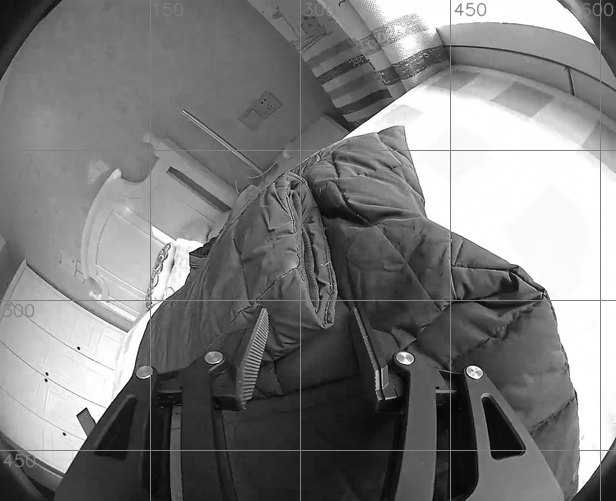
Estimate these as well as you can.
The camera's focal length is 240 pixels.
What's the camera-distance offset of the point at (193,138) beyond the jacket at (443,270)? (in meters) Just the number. 0.767
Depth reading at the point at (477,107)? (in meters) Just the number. 0.161
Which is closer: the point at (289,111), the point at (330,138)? point at (330,138)
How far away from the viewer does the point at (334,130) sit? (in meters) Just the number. 0.718
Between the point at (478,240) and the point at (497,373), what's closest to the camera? point at (497,373)
